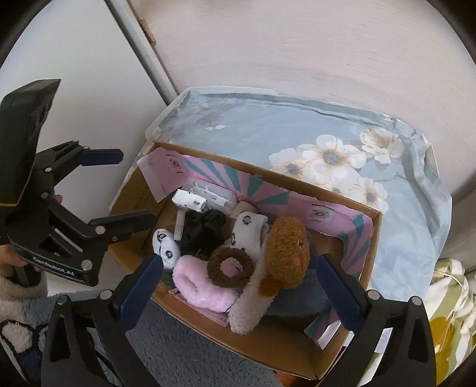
Prompt: Moving rightward in the image from the pink plush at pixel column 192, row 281, is the gripper heading toward or away from the brown plush toy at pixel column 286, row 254? Format: JSON
Response: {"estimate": "toward"}

Prompt: After mirroring the image left-to-right, would the pink plush sit to the right or left of the brown plush toy? Format: JSON
Response: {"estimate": "right"}

